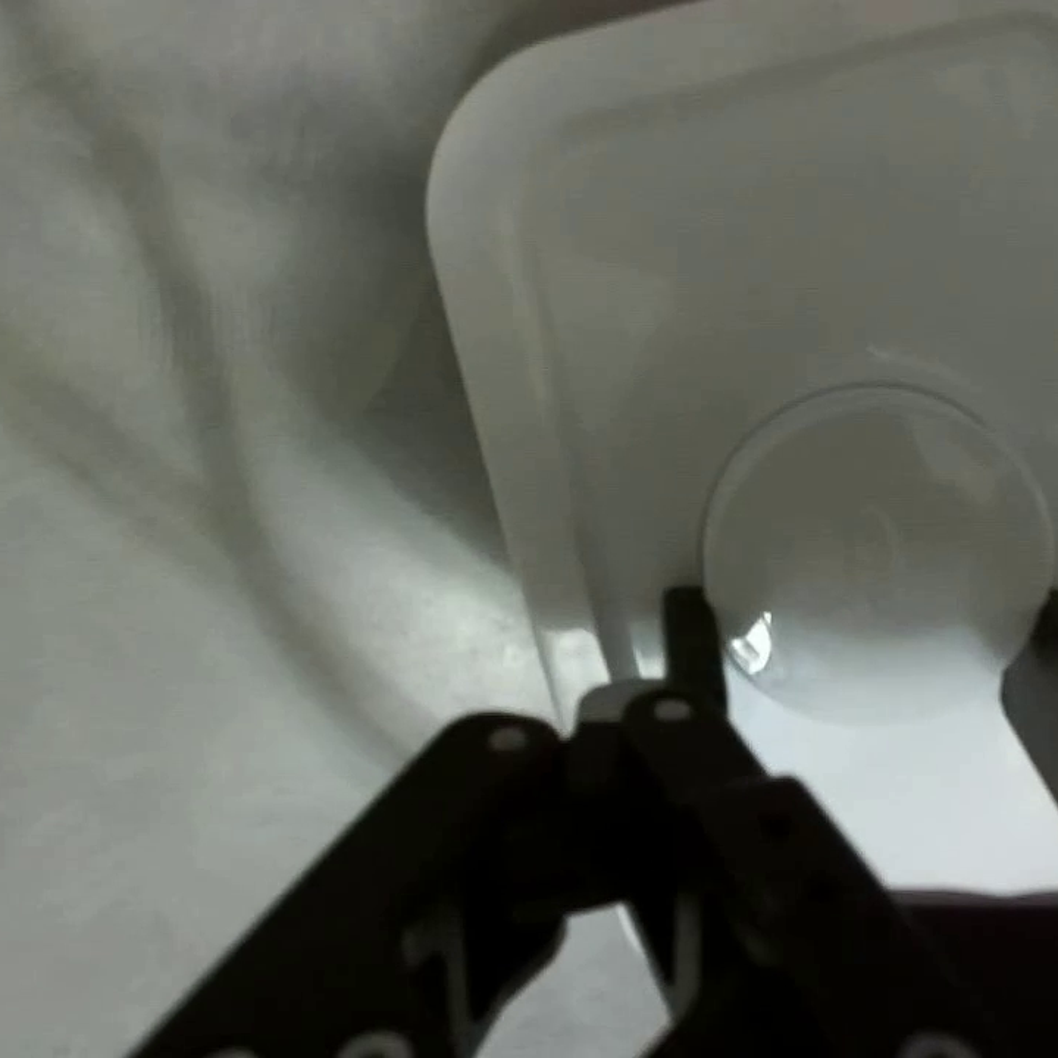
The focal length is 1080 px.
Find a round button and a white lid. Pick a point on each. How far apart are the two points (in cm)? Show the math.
Round button: at (876, 519), depth ≈ 15.5 cm
White lid: at (817, 218), depth ≈ 15.5 cm
Difference across the image ≈ 4.4 cm
Depth difference = 15.5 - 15.5 = 0.0 cm
Distance = √(difference across the image² + depth difference²) = √(4.4² + 0.0²) = 4.4 cm
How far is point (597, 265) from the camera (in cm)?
15.9
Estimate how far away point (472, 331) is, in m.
0.160
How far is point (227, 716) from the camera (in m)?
0.198
